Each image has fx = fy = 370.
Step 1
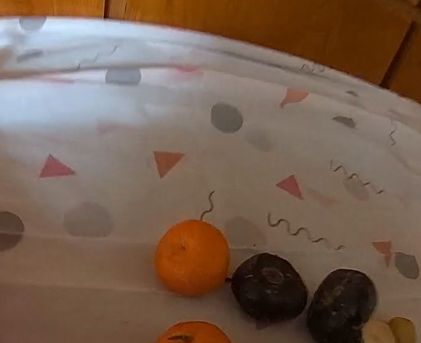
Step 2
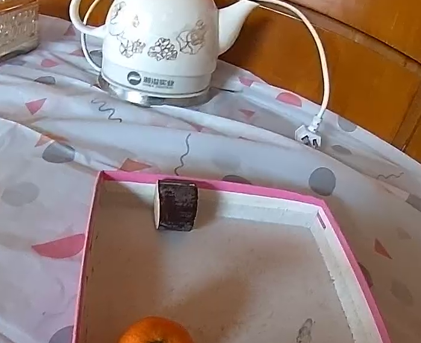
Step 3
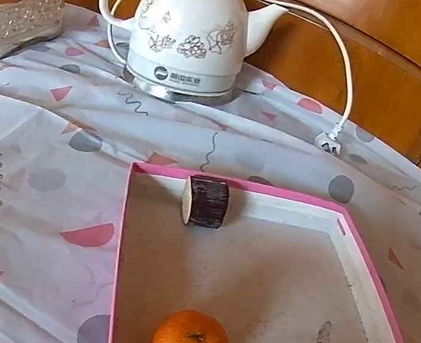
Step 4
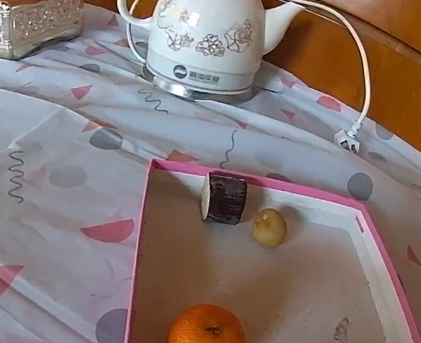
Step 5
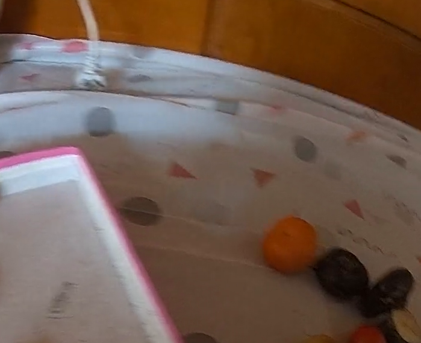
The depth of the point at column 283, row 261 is 0.253 m.
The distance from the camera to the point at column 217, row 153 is 0.366 m.
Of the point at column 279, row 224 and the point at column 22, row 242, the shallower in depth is the point at column 22, row 242.
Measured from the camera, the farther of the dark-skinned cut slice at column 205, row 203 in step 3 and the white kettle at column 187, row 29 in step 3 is the white kettle.
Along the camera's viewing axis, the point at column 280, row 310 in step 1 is 0.190 m out.
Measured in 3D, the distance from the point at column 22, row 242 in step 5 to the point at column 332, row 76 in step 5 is 0.467 m.
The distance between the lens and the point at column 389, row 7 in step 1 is 0.427 m.
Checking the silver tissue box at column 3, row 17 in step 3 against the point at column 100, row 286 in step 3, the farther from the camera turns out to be the silver tissue box at column 3, row 17 in step 3.
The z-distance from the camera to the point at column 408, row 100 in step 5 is 0.531 m.
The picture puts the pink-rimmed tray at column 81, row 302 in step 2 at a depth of 0.169 m.
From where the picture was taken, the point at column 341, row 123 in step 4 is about 0.510 m away.
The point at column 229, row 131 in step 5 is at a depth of 0.388 m.
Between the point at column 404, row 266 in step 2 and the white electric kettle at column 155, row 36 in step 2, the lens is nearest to the point at column 404, row 266 in step 2.
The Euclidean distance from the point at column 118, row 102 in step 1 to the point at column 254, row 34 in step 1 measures 0.229 m.
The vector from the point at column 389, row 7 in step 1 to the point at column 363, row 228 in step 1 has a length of 0.325 m.
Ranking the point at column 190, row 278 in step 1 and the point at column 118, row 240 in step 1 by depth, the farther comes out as the point at column 118, row 240 in step 1.
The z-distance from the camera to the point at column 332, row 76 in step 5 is 0.519 m.
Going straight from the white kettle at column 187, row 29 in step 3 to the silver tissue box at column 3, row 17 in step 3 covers 0.264 m.
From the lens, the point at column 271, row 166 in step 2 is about 0.374 m away.
